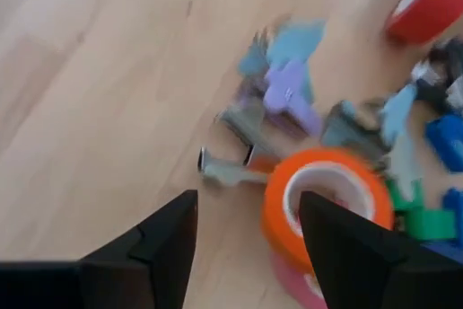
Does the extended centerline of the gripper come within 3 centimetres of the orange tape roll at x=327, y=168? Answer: no
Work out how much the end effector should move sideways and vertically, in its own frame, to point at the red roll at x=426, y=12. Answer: right: 11.2 centimetres, up: 7.6 centimetres
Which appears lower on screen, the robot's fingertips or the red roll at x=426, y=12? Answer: the robot's fingertips
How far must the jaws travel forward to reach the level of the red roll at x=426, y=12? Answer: 10.0 centimetres
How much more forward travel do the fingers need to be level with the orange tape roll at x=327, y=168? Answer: 4.0 centimetres
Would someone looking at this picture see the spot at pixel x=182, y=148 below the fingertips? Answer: no
